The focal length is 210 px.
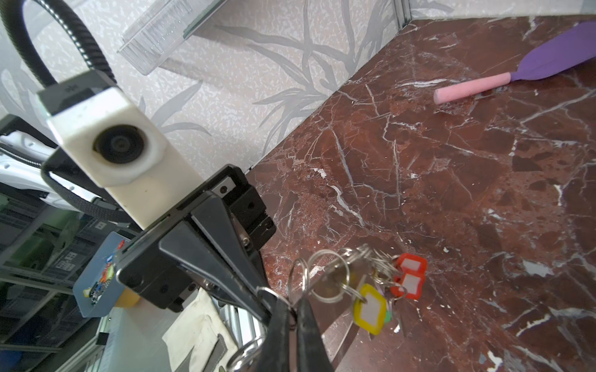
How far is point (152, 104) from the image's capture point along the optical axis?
56.6 centimetres

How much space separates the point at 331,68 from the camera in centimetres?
67.3

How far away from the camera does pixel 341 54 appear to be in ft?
2.169

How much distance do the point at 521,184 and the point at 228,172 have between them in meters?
0.361

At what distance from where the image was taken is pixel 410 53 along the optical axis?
1.738ft

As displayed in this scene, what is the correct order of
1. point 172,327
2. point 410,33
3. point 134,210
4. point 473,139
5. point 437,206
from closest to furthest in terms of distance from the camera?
point 134,210
point 437,206
point 473,139
point 172,327
point 410,33

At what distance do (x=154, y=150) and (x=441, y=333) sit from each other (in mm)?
323

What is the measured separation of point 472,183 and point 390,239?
136mm

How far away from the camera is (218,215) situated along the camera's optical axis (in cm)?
13.2

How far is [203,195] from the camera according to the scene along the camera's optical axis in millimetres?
146

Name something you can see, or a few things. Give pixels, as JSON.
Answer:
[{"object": "yellow key", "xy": [371, 311]}]

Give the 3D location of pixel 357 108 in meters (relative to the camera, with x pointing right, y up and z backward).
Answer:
(0.171, 0.189, -0.532)

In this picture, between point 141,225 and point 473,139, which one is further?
point 473,139

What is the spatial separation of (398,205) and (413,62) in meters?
0.371

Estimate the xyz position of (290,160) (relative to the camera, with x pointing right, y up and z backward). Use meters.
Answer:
(0.000, 0.069, -0.573)

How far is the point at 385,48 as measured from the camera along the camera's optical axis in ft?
1.970

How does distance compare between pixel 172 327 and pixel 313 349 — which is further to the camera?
pixel 172 327

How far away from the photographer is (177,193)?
0.148 metres
